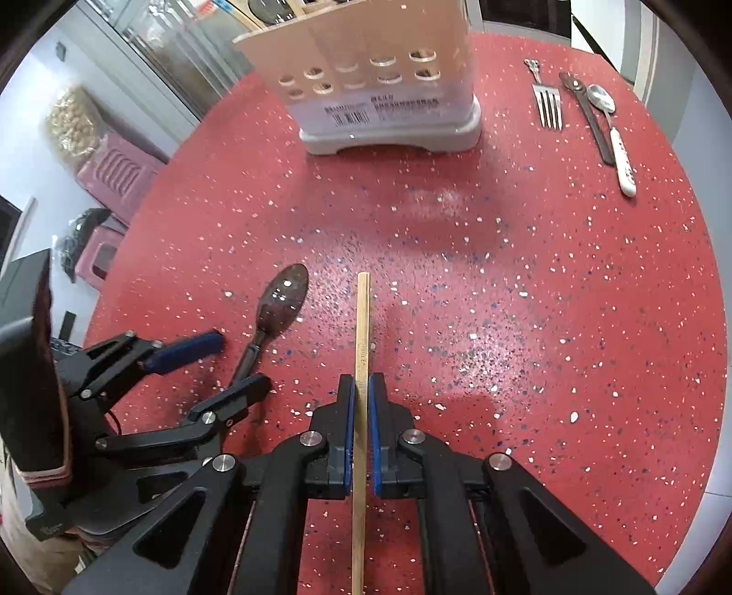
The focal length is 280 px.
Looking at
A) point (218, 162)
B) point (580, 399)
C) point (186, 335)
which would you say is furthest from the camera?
point (218, 162)

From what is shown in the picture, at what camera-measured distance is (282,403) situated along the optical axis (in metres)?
0.16

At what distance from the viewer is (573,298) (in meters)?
0.12

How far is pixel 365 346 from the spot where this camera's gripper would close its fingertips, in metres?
0.02

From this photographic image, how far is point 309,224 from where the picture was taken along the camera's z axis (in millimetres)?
196

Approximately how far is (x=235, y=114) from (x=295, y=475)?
505 mm

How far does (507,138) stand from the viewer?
16.7 centimetres

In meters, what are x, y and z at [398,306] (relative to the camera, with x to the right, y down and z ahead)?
(0.022, -0.004, 0.154)

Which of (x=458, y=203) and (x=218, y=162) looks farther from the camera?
(x=218, y=162)

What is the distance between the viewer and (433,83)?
0.13m

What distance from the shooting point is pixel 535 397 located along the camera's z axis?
115 millimetres

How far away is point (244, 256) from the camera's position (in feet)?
0.68

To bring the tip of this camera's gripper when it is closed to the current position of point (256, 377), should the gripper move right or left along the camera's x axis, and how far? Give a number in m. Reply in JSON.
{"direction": "left", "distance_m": 0.062}

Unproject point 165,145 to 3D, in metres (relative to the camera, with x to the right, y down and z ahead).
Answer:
(-0.895, -0.776, 0.899)

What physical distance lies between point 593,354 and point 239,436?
0.710 ft

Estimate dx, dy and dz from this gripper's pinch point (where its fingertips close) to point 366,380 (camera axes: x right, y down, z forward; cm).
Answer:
(0.2, -0.6, -0.5)

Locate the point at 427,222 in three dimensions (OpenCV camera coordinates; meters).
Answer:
(0.043, -0.056, 0.165)

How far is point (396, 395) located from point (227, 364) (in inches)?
4.70

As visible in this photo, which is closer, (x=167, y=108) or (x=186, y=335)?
(x=186, y=335)

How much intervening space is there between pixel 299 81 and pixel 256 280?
15.1cm

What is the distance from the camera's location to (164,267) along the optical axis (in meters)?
0.25

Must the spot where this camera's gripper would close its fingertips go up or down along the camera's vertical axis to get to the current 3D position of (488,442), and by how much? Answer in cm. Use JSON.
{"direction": "down", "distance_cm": 2.7}

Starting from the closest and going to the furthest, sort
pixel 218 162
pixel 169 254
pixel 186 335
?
1. pixel 186 335
2. pixel 169 254
3. pixel 218 162

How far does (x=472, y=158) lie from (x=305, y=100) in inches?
5.14

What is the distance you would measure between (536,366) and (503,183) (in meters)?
0.12

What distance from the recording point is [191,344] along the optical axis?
0.532 feet
